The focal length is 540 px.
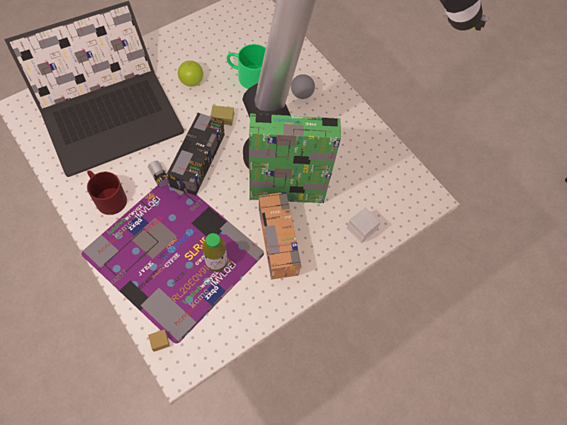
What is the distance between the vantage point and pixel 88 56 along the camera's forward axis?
142.0cm

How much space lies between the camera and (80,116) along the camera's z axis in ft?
4.694

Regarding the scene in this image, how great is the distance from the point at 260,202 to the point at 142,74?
535 millimetres

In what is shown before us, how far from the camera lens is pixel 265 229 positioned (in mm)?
1249

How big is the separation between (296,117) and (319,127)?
5.3 centimetres

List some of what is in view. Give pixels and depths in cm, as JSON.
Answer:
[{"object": "mug", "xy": [105, 189], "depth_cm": 135.0}, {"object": "block", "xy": [363, 224], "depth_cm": 129.2}]

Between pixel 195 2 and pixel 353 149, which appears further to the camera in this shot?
pixel 195 2

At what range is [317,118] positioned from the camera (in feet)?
3.685

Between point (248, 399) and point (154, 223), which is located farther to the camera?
point (248, 399)

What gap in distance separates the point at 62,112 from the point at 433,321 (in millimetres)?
1491

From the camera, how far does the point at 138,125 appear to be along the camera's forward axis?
142.9 cm

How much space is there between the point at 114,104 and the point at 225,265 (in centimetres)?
55.1

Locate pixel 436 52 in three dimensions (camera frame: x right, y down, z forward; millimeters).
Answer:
(753, -788, 2669)

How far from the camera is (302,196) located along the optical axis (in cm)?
134.0

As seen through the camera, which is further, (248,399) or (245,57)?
(248,399)

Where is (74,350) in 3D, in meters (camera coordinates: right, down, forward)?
(-0.756, 0.498, 1.956)

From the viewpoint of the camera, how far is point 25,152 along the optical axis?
1.389 metres

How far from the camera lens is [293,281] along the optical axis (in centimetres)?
127.6
